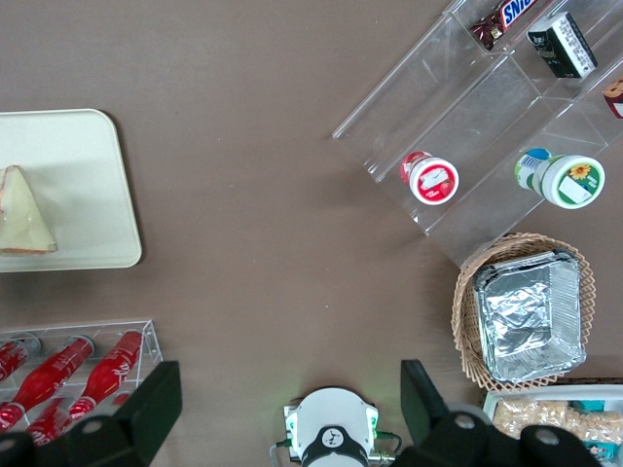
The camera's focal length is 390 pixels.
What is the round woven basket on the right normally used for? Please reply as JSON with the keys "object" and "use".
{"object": "round woven basket", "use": "holding or serving food and other small items"}
Give the 3D distance separating the tray located at column 89, row 186 and point column 164, row 139. Use centimetres. No need to be exact. Say it as you would aloud.
Fifteen centimetres.
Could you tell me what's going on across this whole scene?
A brownish-grey surface is seen from above, with a pale tray holding a wedge-shaped piece of food on the left and a clear bin of red bottles below it. On the right are a clear divided organizer with small packaged goods and tubs, a basket with a shiny silver package, and a white container of bagged items. A white robot part and dark gripper parts show along the bottom edge.
Would you say point column 541, row 296 lies more than 30 centimetres from where the camera is?
Yes.
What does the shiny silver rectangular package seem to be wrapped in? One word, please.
Foil
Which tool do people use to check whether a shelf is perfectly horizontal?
A spirit level
